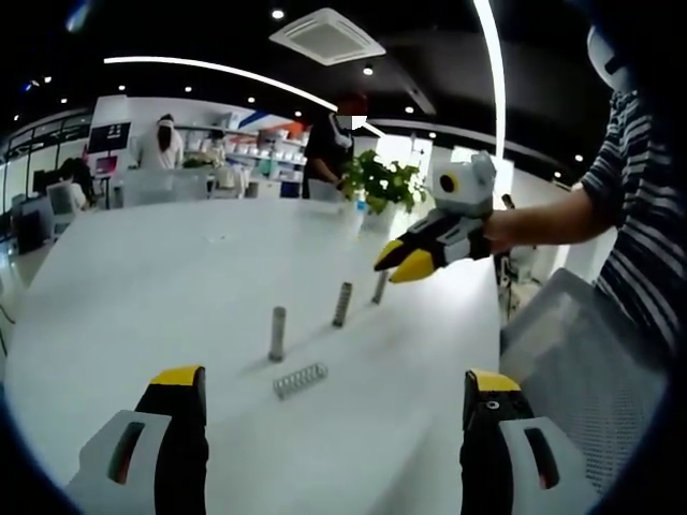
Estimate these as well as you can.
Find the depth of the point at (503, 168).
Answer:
~354.8 cm
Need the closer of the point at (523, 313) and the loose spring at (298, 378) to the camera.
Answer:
The loose spring at (298, 378)
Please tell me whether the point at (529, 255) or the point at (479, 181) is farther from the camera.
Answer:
The point at (529, 255)
